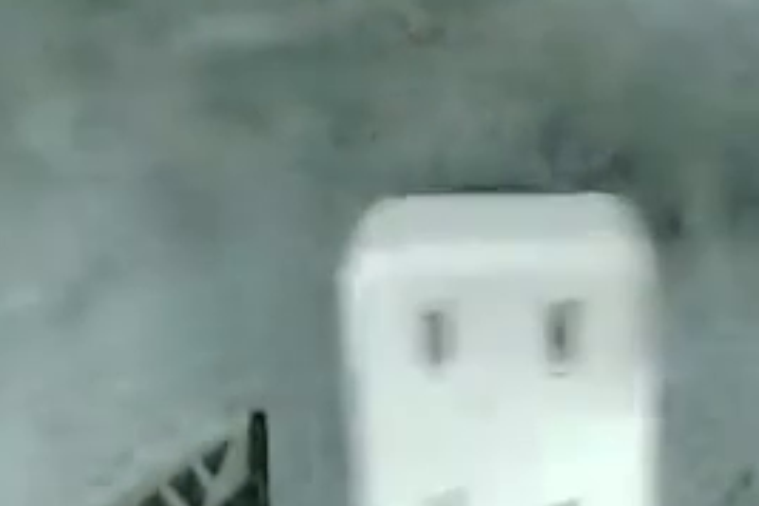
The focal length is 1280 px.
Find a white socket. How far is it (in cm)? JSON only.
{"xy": [501, 422], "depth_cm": 13.0}
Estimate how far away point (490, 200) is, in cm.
13.3
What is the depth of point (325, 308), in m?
0.150
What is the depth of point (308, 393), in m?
0.153
